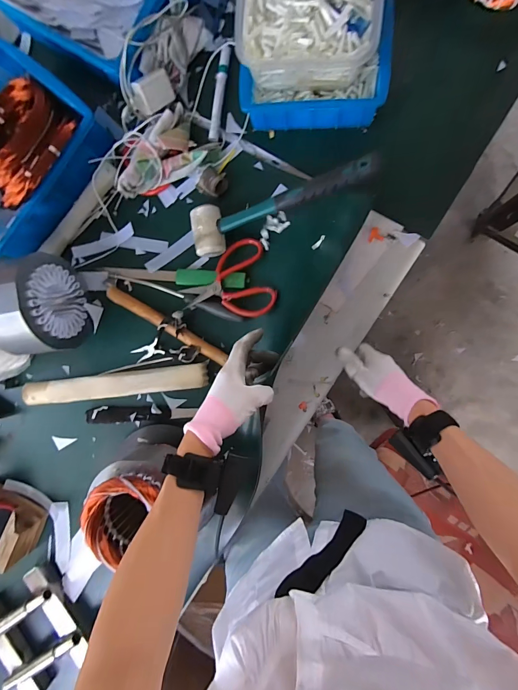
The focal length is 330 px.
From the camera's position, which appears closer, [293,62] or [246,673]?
[246,673]

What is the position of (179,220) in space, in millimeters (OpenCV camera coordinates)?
(-133, -209, 552)

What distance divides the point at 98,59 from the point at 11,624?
920 mm

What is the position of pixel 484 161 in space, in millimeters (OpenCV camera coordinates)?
(721, -585, 1050)

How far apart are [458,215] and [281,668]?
3.998 ft

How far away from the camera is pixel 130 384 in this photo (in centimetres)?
54.8

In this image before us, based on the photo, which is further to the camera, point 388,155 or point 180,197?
point 180,197

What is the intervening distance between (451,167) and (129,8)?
52.2cm

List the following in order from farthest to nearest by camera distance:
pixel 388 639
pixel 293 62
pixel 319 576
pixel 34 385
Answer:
pixel 34 385 > pixel 293 62 > pixel 319 576 > pixel 388 639

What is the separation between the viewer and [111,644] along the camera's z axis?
0.275 m

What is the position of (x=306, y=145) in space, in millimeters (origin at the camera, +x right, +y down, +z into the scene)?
(74, -314, 518)

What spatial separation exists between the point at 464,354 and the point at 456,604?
39.41 inches

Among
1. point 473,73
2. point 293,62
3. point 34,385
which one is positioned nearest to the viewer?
point 293,62

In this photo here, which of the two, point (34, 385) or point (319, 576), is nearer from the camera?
point (319, 576)

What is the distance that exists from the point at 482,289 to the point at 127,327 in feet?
3.738

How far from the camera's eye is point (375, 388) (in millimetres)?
453

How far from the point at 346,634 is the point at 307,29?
637 millimetres

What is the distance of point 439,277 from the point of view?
1.125 m

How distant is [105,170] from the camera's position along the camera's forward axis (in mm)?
548

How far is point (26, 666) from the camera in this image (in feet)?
1.903

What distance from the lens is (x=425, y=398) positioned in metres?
0.418

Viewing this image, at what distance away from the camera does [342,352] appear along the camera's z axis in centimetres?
49.5

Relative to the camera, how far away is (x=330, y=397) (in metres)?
1.219
